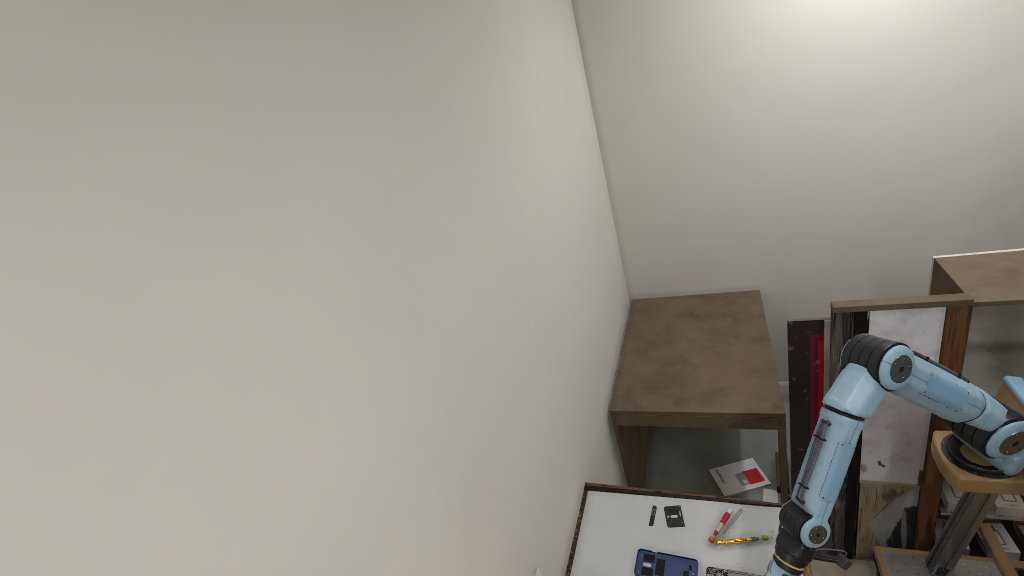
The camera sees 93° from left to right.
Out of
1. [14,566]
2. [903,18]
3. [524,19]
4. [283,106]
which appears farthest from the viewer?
[903,18]

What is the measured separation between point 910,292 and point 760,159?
930 millimetres

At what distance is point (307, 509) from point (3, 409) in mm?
319

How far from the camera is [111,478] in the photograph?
405 millimetres

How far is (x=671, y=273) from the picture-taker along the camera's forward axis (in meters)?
2.505

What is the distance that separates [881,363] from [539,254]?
82.9cm

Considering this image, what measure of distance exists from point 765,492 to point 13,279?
2574 millimetres

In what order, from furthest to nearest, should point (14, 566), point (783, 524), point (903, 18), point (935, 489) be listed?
point (903, 18) → point (935, 489) → point (783, 524) → point (14, 566)

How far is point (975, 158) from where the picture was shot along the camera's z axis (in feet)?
6.148

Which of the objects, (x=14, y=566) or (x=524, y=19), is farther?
(x=524, y=19)

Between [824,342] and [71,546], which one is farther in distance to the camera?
[824,342]

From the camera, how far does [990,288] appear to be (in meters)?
1.316

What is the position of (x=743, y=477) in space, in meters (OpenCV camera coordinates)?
(1.093, 0.895, 2.293)

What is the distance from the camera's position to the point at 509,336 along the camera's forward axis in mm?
1166

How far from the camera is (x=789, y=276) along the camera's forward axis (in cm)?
232.6

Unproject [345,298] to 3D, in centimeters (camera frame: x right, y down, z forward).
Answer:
(-23.1, 1.5, 67.2)

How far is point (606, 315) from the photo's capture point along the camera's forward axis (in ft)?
6.980

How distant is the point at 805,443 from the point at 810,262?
3.064ft

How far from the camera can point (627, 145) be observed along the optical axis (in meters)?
2.248

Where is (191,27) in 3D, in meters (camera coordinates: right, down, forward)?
(-0.331, -0.269, 0.502)

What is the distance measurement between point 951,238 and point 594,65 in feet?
5.478

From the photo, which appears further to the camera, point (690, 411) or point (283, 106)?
point (690, 411)

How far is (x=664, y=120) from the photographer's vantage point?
2145 millimetres
